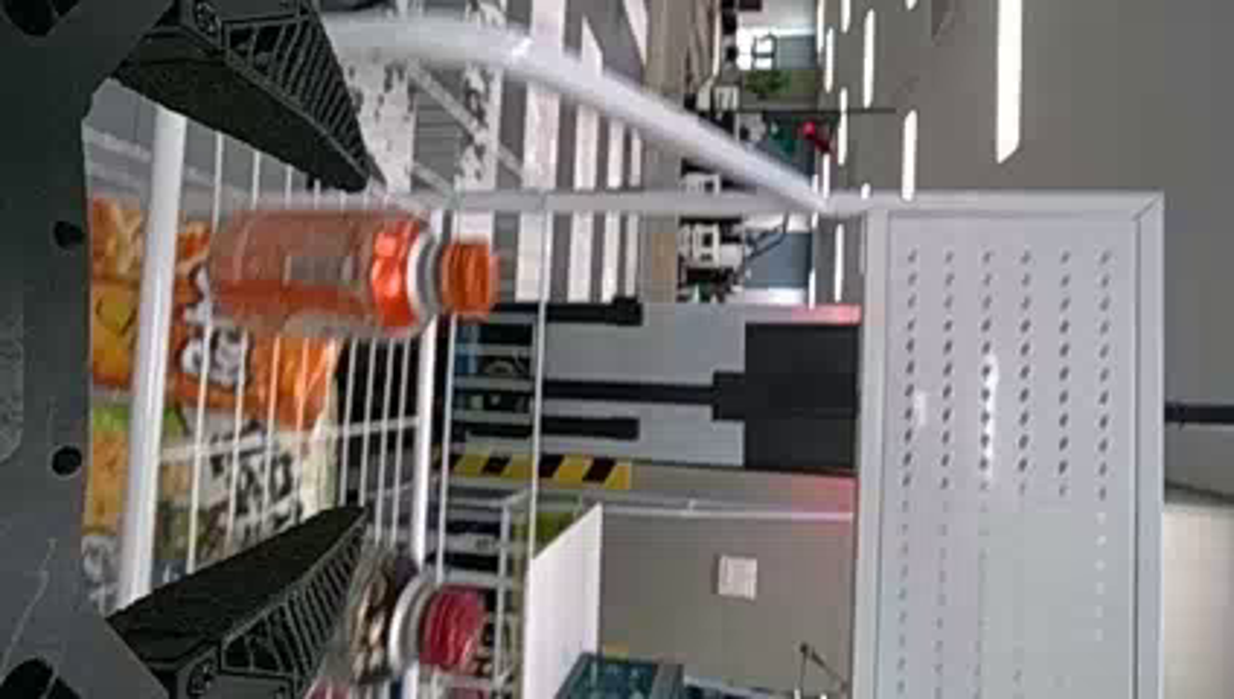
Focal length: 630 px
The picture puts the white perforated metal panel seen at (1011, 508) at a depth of 43.1cm.
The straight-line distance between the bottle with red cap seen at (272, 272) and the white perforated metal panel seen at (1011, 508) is 47.7cm.
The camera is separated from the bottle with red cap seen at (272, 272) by 29.0cm.
